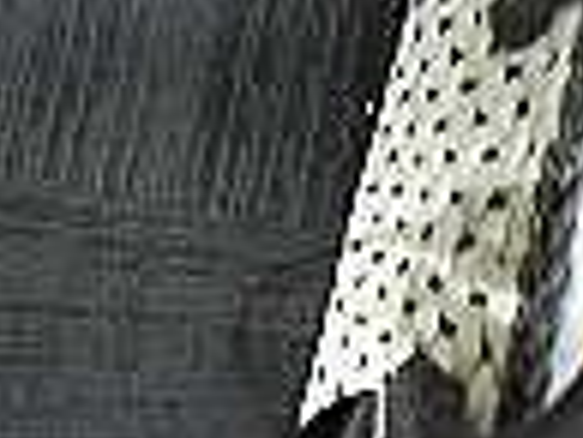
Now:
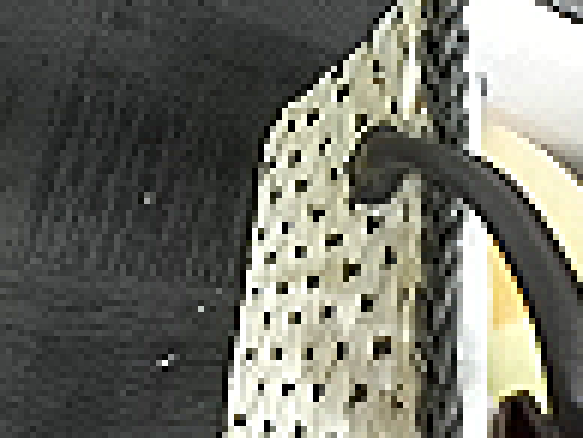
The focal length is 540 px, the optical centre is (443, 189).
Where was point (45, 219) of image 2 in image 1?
[223, 140]
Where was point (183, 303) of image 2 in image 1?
hidden
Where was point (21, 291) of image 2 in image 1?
[194, 258]
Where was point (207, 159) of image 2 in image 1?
hidden
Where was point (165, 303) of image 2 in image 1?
hidden
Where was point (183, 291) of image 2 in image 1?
hidden
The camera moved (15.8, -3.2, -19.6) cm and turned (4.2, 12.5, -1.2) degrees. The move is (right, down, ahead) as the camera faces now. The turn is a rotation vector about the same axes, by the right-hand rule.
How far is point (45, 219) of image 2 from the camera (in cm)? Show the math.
Same point in image 1: (223, 140)
Lens distortion: small
Without the rotation = (223, 140) rotated by (-4.2, -12.5, 1.2) degrees = (72, 170)
Shift in y = 170 - 219 = -49 px
Pixels from centre = 170 - 189 = -19 px
Depth = (focal length × move down - pixels from centre × move ahead) / shift = (540 × (-3.2) - (-19) × (-19.6)) / (-49) = (-1728 - 372.4) / (-49) = -2100.4 / (-49) = 42.9 cm
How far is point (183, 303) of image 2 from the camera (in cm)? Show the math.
Same point in image 1: hidden, so can't triangulate
Depth ≈ 48.7 cm
